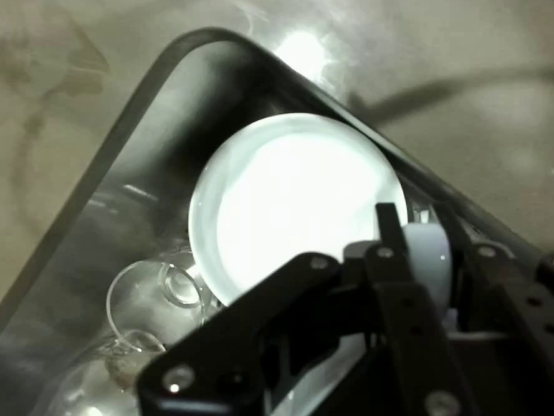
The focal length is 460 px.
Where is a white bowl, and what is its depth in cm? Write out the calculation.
Location: (297, 176)
Endpoints: (189, 234), (384, 156)
Size in the image = √((384 − 189)² + (234 − 156)²) = 210 px
Physical size ≈ 15.4 cm
Distance = focal length × physical size / size in the image = 460 × 15.4 / 210 = 33.7 cm
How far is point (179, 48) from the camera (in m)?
0.23
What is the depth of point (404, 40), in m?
0.21
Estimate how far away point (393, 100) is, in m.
0.21
